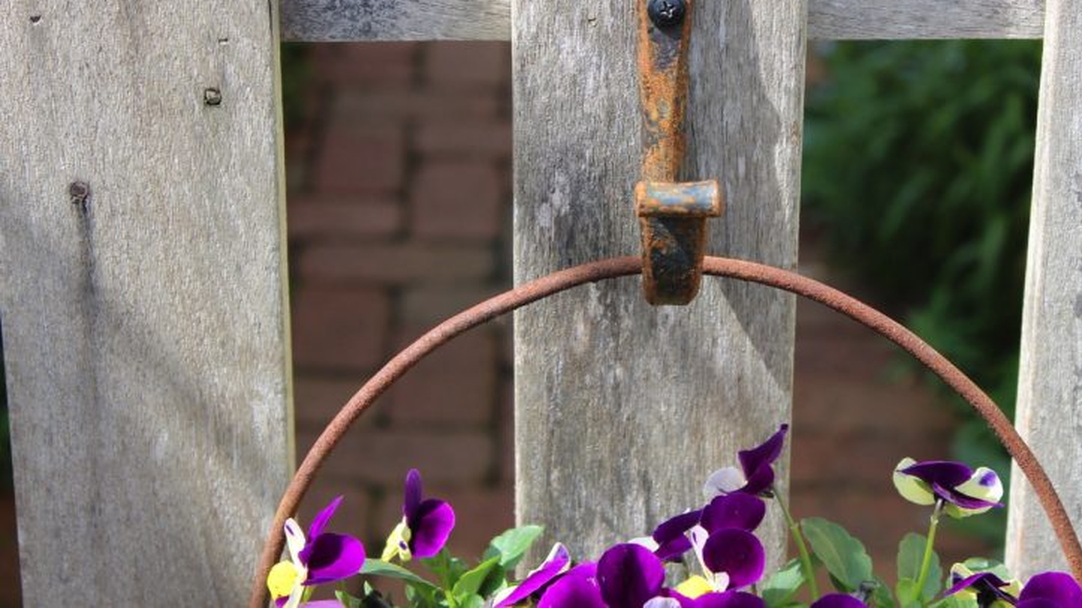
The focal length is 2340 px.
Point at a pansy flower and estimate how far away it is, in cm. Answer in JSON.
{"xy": [948, 485], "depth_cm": 59.9}
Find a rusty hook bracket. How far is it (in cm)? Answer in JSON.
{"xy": [666, 90], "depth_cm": 61.1}
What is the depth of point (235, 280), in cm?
63.3
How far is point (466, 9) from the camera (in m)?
0.62
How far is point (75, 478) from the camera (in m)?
0.65
